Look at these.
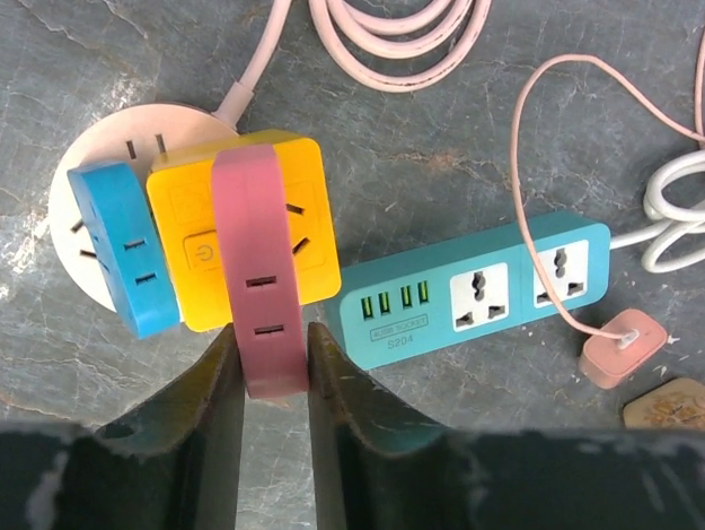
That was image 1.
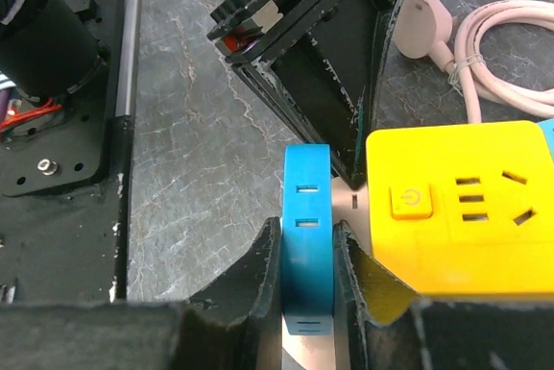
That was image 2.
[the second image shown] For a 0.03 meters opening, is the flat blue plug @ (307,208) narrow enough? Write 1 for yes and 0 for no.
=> 1
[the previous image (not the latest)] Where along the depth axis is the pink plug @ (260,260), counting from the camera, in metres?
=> 0.12 meters
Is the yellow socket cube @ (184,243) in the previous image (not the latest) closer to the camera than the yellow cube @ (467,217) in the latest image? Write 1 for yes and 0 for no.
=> 0
